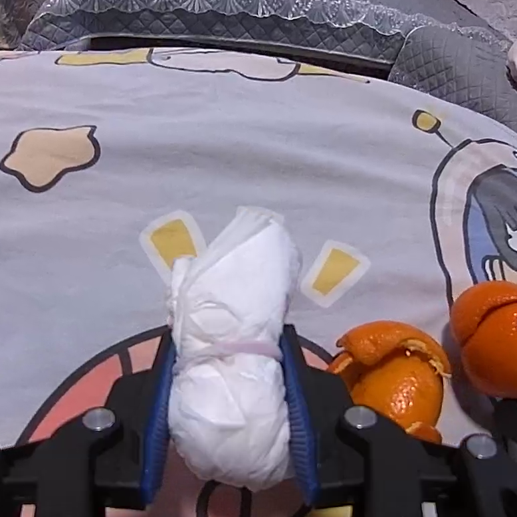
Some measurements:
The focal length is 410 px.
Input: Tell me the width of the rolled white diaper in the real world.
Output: 2.8 cm
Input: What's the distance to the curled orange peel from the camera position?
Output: 13.1 cm
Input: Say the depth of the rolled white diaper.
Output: 10.1 cm
